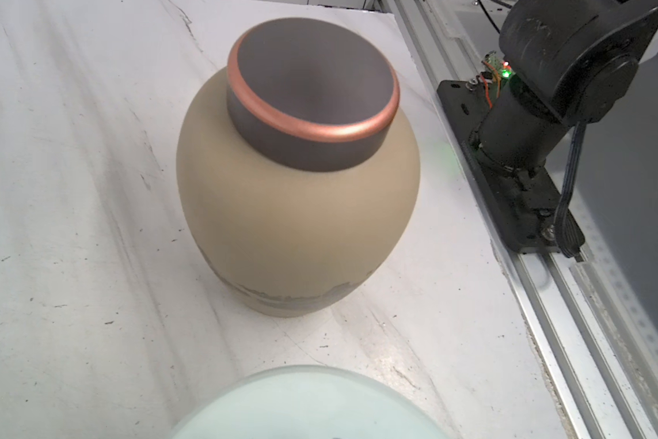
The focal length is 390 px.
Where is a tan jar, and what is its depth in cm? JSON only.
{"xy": [297, 149], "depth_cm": 13.7}
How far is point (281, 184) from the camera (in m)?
0.146
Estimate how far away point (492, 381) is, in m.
0.251
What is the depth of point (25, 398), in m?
0.203
